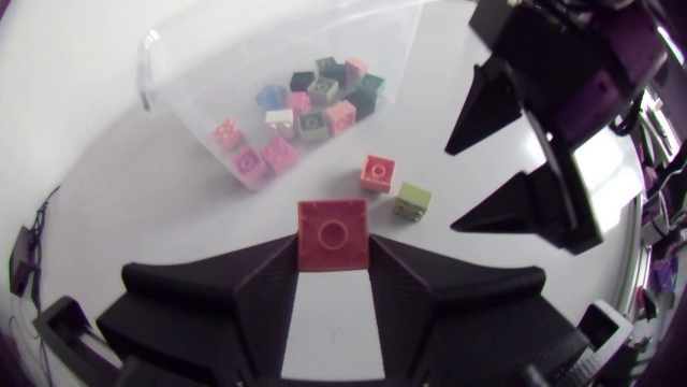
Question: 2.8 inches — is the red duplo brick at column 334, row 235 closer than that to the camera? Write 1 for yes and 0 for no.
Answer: 0

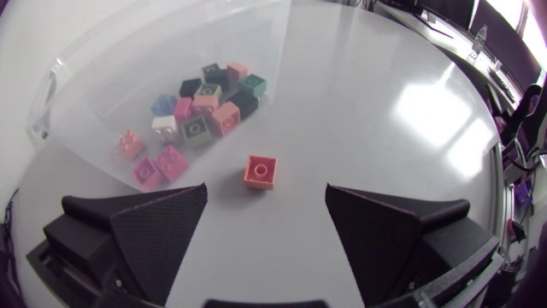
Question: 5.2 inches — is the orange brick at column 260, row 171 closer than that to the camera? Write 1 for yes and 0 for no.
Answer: 0

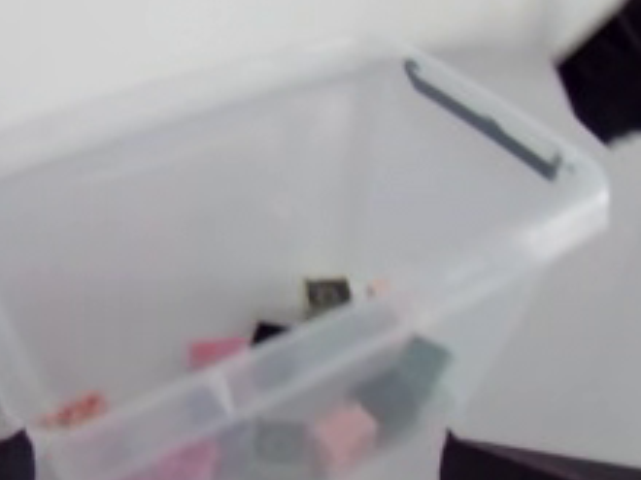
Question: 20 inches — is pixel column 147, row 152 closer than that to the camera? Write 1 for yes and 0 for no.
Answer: 1

